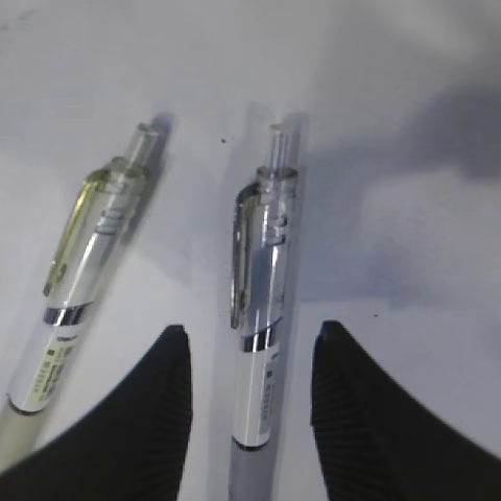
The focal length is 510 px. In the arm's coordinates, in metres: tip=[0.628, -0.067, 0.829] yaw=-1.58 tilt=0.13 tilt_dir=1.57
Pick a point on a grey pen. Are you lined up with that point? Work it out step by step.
Grey pen: pixel (263, 344)
Going straight down, the gripper lands at: (255, 293)
Gap right in the picture ≈ 0.002 m
Gap up in the picture ≈ -0.015 m
Picture right, in the arm's axes = (cos(yaw), sin(yaw)) = (cos(-1.58), sin(-1.58)) = (-0.009, -1.000)
Picture up, in the arm's axes = (-sin(yaw), cos(yaw)) = (1.000, -0.009)
Move = gap right × picture right + gap up × picture up = 0.002 × (-0.009, -1.000) + (-0.015) × (1.000, -0.009) = (-0.015, -0.002) m
Target = tip + move = (0.628, -0.067) + (-0.015, -0.002) = (0.613, -0.069) m
Length of the move = √((-0.015)² + (-0.002)²) = 0.015 m
Lined up (within 0.02 m)? 0.015 < 0.02, so yes
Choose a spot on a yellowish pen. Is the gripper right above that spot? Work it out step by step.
Yellowish pen: pixel (74, 302)
Going straight down, the gripper lands at: (255, 293)
Gap right in the picture ≈ -0.051 m
Gap up in the picture ≈ -0.005 m
Picture right, in the arm's axes = (cos(yaw), sin(yaw)) = (cos(-1.58), sin(-1.58)) = (-0.009, -1.000)
Picture up, in the arm's axes = (-sin(yaw), cos(yaw)) = (1.000, -0.009)
Move = gap right × picture right + gap up × picture up = -0.051 × (-0.009, -1.000) + (-0.005) × (1.000, -0.009) = (-0.005, 0.051) m
Target = tip + move = (0.628, -0.067) + (-0.005, 0.051) = (0.623, -0.016) m
Length of the move = √((-0.005)² + 0.051²) = 0.051 m
Lined up (within 0.02 m)? 0.051 ≥ 0.02, so no
